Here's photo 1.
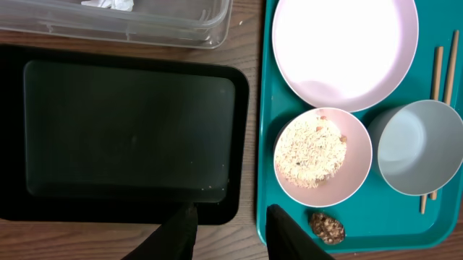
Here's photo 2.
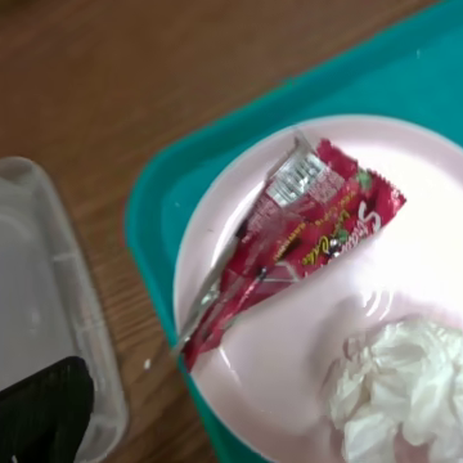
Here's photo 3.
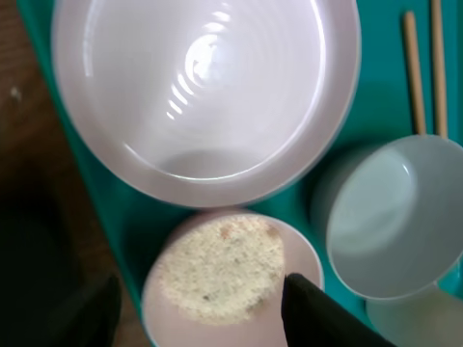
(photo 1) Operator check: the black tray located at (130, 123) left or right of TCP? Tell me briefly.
Easy: left.
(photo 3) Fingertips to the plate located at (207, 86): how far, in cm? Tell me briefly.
My estimate: 14.5 centimetres.
